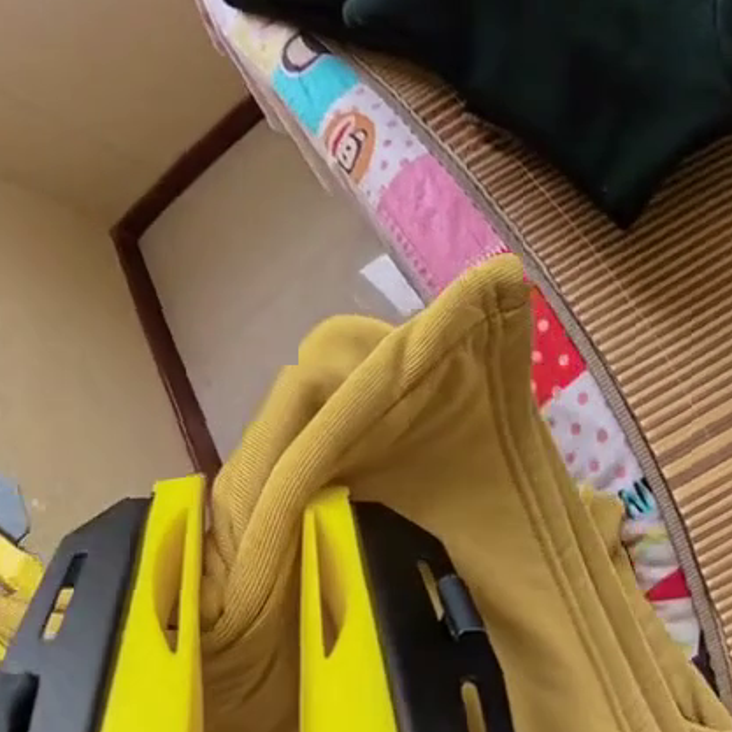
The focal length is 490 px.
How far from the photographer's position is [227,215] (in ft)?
4.783

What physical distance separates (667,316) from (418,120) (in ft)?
0.780

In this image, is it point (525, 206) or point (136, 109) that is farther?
point (136, 109)

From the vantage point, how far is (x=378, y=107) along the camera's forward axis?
41.6 cm

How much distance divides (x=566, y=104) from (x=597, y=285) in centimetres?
11.0

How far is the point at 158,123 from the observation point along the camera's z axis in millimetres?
1285

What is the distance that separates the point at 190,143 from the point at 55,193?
0.434m

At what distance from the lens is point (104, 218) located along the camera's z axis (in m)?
1.462

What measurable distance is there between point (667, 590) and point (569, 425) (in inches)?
4.63

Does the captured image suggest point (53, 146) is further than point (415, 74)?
Yes

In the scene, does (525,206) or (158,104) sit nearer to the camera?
(525,206)

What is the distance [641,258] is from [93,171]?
146.3 centimetres

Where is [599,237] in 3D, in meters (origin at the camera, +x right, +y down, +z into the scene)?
(0.156, -0.089, 0.319)

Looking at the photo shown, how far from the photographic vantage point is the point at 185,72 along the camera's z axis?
3.917ft

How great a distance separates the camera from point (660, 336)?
0.289 meters

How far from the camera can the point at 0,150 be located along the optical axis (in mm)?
1039

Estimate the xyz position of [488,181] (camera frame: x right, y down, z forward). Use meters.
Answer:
(0.092, -0.135, 0.358)

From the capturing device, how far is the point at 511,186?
0.351 m

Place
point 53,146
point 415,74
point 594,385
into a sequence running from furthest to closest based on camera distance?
point 53,146
point 415,74
point 594,385

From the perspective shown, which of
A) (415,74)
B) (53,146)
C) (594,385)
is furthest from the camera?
(53,146)

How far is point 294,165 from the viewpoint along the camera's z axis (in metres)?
1.411

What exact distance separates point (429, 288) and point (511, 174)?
10.5cm

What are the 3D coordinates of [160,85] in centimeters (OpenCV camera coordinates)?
(-49.2, -79.1, 118.6)
